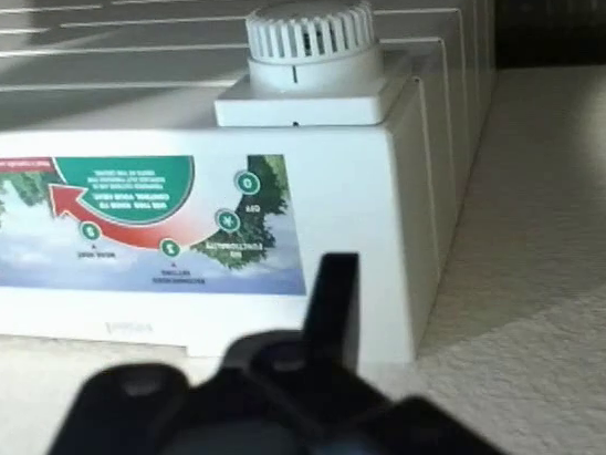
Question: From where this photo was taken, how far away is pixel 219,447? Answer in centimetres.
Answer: approx. 11.6 centimetres

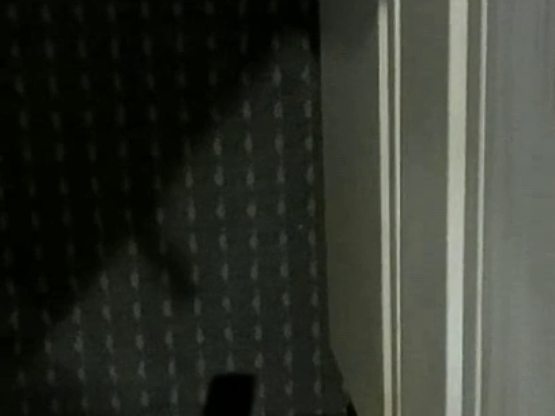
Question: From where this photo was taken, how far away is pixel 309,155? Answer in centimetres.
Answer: approx. 83.2 centimetres

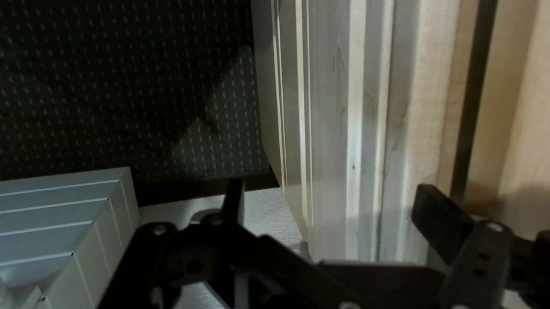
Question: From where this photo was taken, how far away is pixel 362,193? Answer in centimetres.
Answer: approx. 20.7 centimetres

